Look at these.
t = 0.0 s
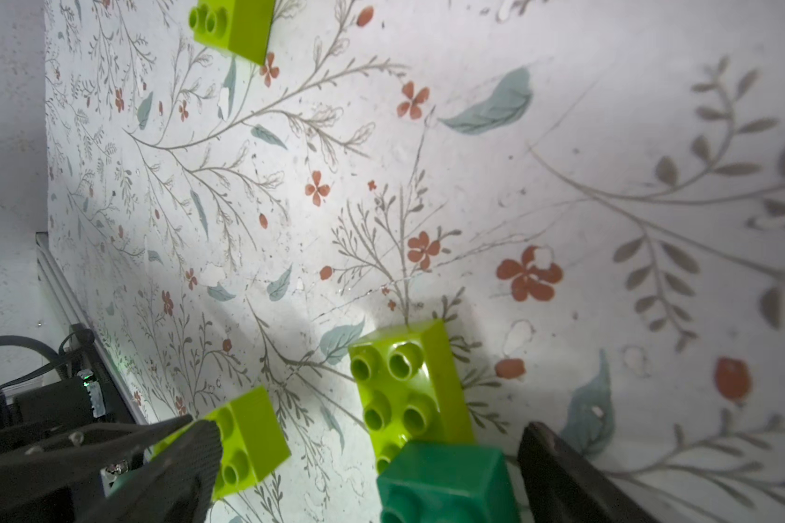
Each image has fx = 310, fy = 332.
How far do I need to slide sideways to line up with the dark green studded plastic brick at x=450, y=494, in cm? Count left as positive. -1.9
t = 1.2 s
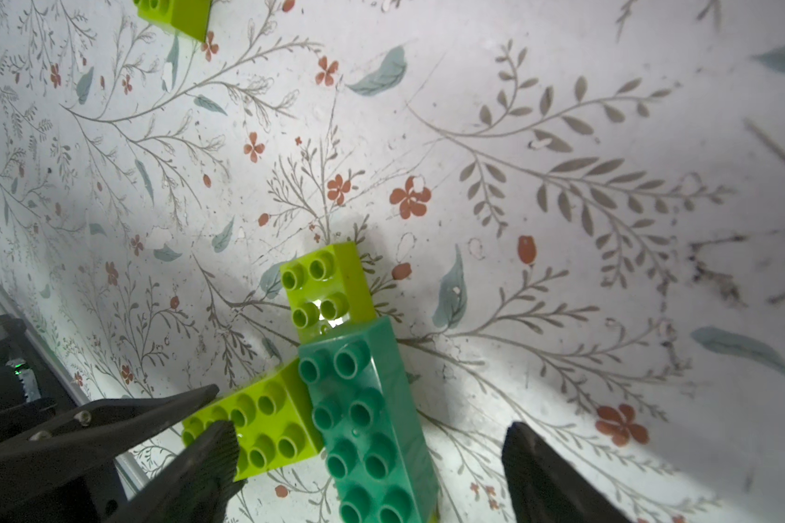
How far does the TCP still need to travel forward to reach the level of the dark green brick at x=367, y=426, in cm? 1.0
